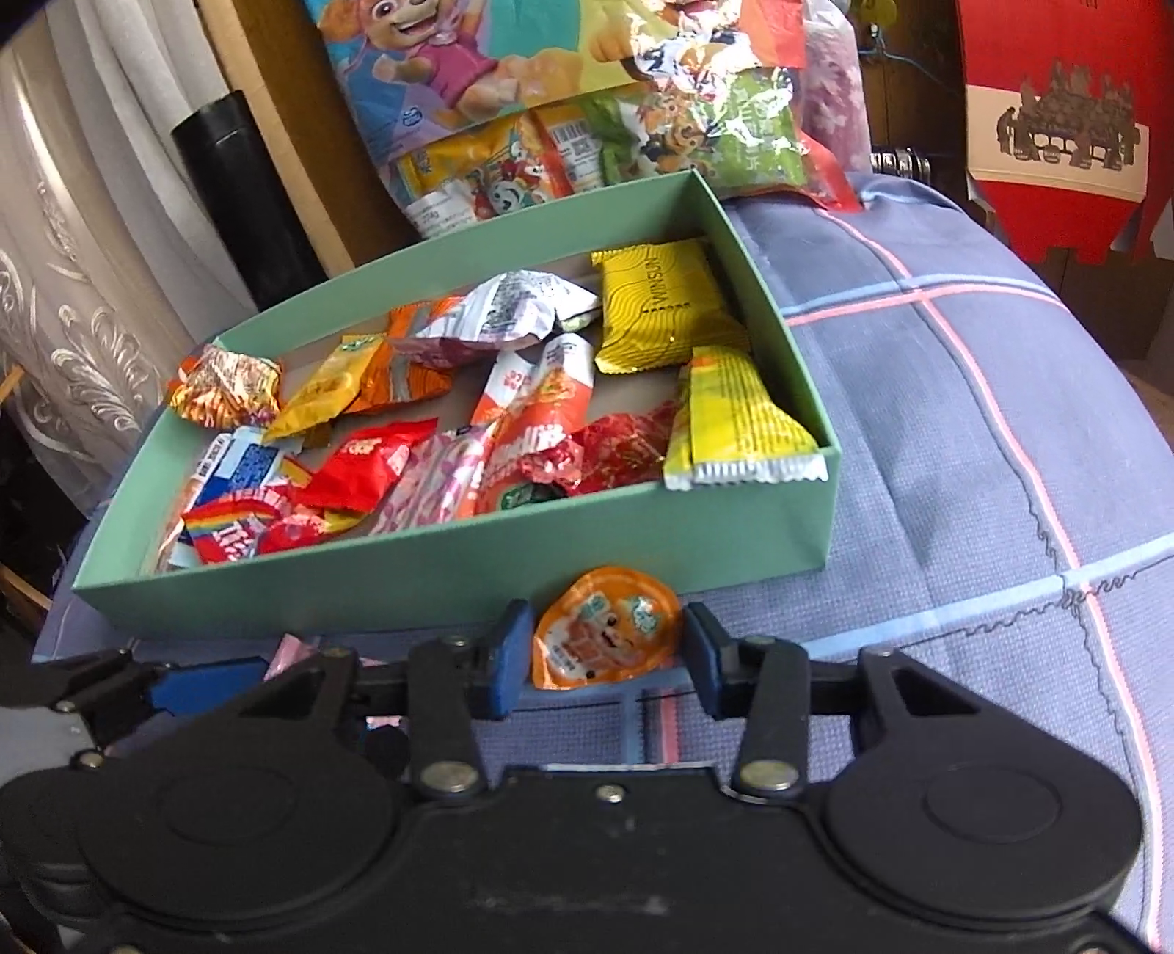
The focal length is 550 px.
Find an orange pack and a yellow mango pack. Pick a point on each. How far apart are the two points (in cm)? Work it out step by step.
Orange pack: at (613, 627), depth ≈ 13.8 cm
Yellow mango pack: at (743, 439), depth ≈ 13.3 cm
Difference in the image plane ≈ 5.8 cm
Depth difference = 13.8 - 13.3 = 0.5 cm
Straight-line distance = √(difference in the image plane² + depth difference²) = √(5.8² + 0.5²) = 5.8 cm
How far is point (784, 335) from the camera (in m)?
0.163
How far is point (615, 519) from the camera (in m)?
0.143
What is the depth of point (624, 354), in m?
0.242
